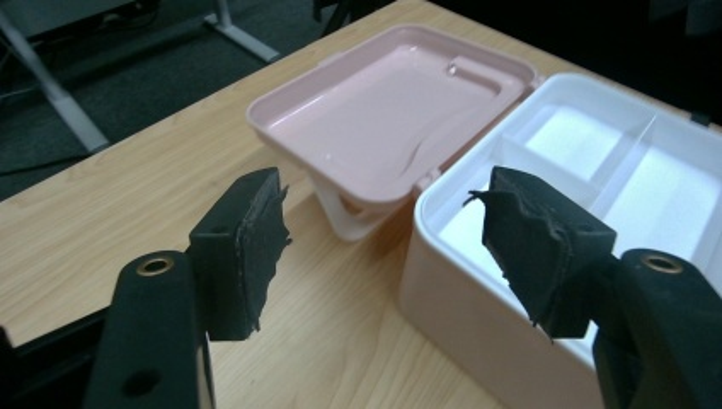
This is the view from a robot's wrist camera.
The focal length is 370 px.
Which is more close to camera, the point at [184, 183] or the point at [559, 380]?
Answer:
The point at [559, 380] is closer.
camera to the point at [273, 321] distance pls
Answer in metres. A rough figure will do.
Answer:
0.30 m from the camera.
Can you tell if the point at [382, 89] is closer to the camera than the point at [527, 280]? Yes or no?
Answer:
no
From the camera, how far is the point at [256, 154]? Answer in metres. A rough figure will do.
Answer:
Somewhere near 0.41 m.
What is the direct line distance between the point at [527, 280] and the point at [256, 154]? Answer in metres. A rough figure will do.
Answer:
They're about 0.37 m apart.
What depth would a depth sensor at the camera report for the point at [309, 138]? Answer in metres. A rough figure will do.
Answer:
Approximately 0.30 m.
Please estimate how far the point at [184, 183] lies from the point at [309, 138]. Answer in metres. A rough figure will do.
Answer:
I get 0.17 m.
